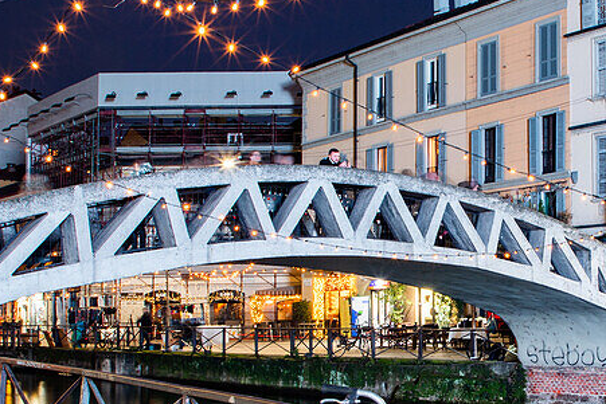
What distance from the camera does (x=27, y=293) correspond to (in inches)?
468

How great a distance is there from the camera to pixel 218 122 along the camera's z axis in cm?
4317

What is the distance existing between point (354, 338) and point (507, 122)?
8.82 meters

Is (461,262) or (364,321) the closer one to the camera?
(461,262)

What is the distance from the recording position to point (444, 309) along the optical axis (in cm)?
2952

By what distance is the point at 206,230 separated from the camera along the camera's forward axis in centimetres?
1285

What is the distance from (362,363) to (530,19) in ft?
41.2

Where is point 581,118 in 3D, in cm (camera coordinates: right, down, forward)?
(812, -247, 2692)

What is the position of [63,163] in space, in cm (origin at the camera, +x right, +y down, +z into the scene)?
(-1090, -177, 4674)

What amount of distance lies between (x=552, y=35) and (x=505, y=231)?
12.8 m

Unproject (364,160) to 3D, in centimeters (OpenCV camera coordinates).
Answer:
(235, -156, 3557)

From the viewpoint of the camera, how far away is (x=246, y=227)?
45.1 feet

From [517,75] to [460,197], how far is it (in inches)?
571

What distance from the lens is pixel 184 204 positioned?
13.7 metres

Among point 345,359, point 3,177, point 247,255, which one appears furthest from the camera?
point 3,177

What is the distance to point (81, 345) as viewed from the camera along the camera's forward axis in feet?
114

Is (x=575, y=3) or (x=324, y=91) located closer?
(x=575, y=3)

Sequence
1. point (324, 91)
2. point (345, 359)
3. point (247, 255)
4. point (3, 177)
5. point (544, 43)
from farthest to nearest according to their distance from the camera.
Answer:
point (3, 177) → point (324, 91) → point (544, 43) → point (345, 359) → point (247, 255)

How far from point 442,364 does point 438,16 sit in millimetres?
14130

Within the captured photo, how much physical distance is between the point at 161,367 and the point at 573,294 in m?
15.9

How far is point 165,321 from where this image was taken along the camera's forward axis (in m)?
34.9

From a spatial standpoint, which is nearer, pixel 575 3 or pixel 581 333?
pixel 581 333

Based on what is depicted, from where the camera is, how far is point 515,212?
16602 mm
